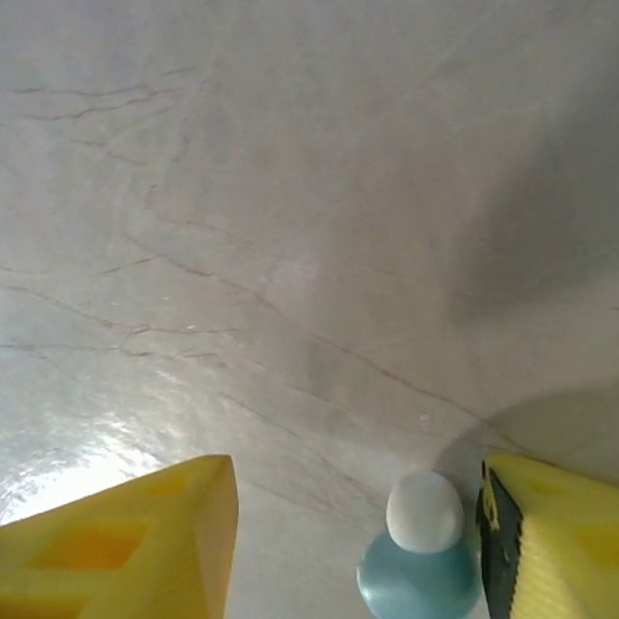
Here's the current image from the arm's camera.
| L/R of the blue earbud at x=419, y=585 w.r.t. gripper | right |
